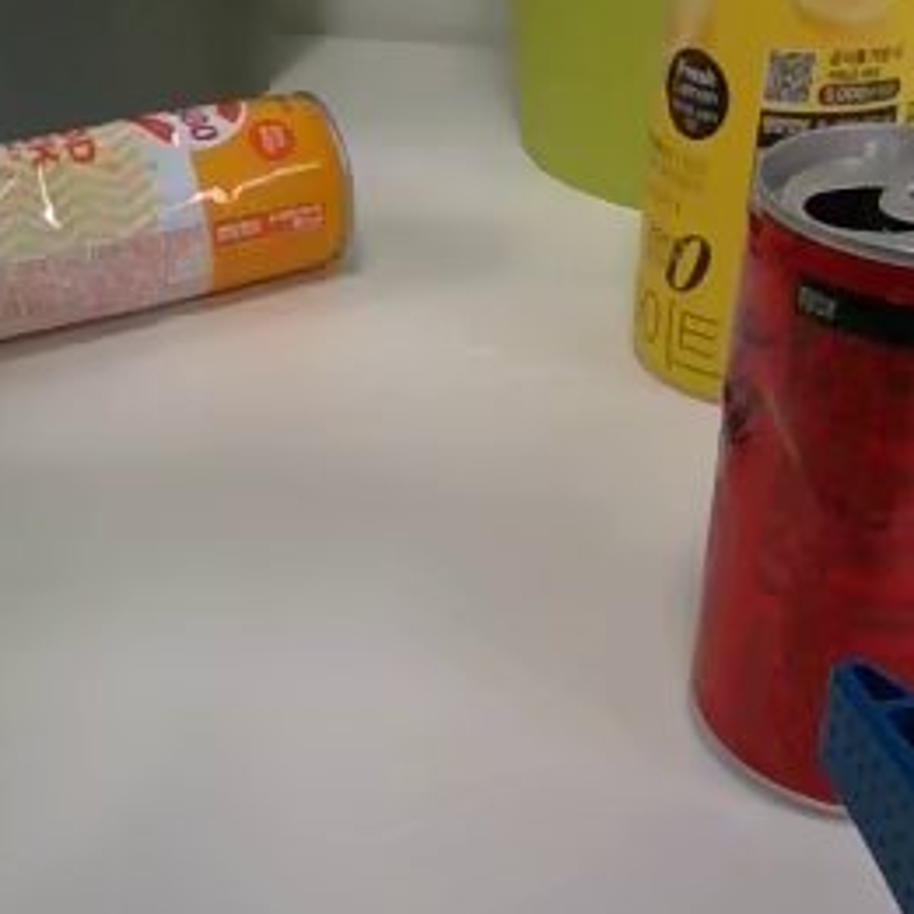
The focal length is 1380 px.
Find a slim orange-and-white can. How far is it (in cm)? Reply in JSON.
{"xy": [152, 211], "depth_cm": 37.5}
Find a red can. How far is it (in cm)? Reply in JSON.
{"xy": [912, 379], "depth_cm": 18.7}
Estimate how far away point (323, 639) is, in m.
0.272
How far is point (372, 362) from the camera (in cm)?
37.2
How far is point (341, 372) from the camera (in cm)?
36.6
